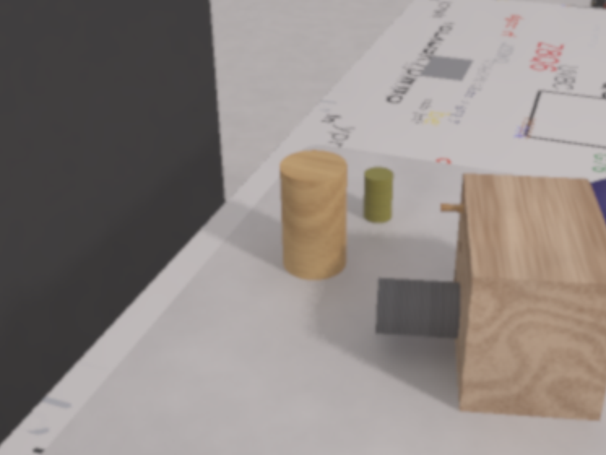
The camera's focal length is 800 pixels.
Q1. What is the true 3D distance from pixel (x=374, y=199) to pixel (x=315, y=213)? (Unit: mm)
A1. 80

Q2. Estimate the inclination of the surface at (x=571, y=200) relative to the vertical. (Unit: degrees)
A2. 90

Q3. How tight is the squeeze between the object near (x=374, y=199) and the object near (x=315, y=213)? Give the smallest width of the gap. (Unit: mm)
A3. 39

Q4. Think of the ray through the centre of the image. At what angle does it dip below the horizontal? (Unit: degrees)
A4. 32

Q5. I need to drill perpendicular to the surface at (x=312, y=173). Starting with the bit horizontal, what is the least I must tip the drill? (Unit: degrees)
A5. 89

